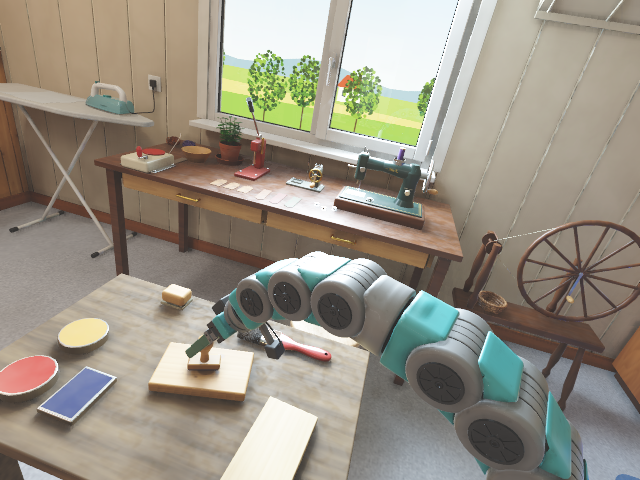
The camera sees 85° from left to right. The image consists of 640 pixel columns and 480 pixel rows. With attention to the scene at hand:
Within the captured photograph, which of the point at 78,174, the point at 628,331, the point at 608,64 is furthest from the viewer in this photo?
the point at 78,174

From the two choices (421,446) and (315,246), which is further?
(315,246)

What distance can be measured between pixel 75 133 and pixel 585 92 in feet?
9.78

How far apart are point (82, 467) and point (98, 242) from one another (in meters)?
2.19

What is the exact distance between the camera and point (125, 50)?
2.06 meters

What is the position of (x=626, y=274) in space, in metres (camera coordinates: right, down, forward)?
(1.629, 0.183, 1.860)

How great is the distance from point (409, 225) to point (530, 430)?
1.22 m

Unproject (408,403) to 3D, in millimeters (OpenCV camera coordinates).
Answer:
(411, 759, 1624)

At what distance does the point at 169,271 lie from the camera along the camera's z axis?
2.22 meters

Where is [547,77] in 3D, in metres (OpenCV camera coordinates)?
(1.046, -0.747, 1.610)

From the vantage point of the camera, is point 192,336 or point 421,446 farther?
point 421,446

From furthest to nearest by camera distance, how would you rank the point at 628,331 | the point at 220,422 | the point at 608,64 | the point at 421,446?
the point at 628,331, the point at 608,64, the point at 421,446, the point at 220,422

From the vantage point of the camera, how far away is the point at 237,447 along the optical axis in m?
0.59

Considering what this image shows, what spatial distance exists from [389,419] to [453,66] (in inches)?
65.18

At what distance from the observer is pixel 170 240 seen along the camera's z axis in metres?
2.52

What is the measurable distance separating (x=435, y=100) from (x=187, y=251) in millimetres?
1842

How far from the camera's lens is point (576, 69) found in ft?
5.16

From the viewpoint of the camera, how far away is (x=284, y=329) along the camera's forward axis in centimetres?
87.0

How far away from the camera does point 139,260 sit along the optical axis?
7.438ft

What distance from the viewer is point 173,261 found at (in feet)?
7.62

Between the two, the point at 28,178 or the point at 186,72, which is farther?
the point at 28,178

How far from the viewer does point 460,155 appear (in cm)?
183.2

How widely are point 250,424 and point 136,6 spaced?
2.28m
